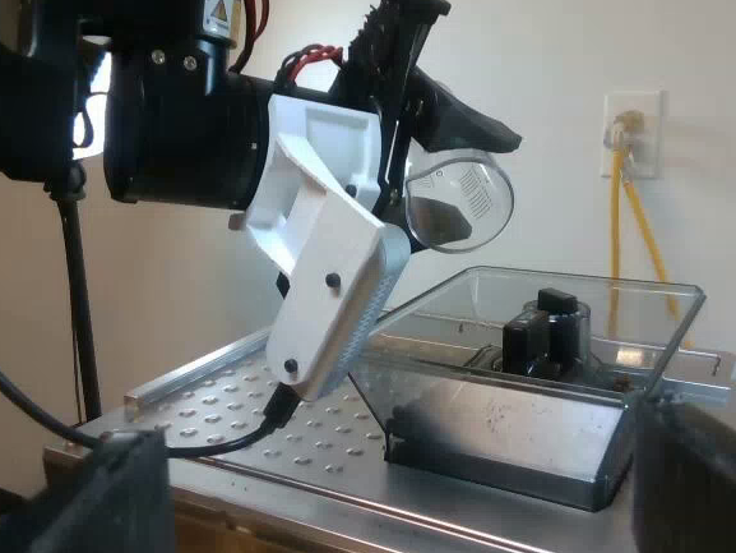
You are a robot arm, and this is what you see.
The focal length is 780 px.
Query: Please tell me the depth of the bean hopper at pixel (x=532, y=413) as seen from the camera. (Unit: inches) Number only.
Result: 12.2
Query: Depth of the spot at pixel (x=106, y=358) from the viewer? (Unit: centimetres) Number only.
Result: 175.3
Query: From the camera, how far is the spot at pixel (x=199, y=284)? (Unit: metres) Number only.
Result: 1.576
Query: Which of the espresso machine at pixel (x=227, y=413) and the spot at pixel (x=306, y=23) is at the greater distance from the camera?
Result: spot at pixel (x=306, y=23)
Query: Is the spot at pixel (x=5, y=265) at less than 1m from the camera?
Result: Nope.
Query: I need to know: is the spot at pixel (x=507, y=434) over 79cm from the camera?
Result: Nope.
